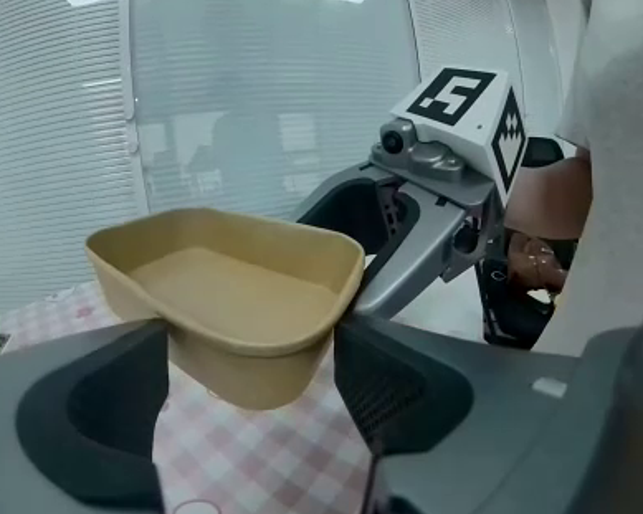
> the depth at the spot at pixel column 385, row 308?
Its depth is about 128 millimetres.
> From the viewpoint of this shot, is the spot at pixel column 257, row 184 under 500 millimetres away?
no
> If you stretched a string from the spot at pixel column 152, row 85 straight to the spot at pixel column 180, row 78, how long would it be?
About 87 millimetres apart.
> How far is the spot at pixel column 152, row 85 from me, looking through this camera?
Around 486 millimetres.
